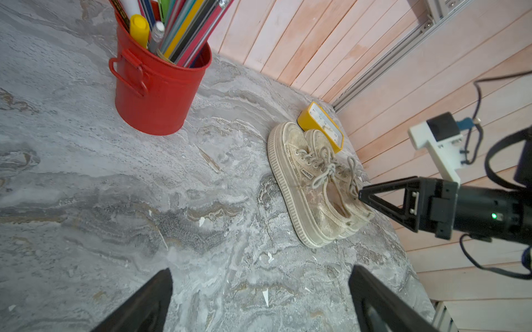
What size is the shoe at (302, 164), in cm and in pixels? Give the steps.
Physical size ≈ 23.1 cm
Endpoints: (286, 122), (331, 241)
Apparent size = √((331 - 286)² + (241 - 122)²) = 127 px
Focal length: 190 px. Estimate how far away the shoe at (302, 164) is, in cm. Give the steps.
Depth = focal length · physical size / apparent size = 190 · 23.1 / 127 = 34.6 cm
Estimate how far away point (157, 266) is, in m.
0.201
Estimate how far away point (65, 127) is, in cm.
20.9
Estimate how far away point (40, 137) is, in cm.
19.3
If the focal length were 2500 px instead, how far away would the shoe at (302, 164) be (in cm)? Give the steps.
Depth = focal length · physical size / apparent size = 2500 · 23.1 / 127 = 454.7 cm
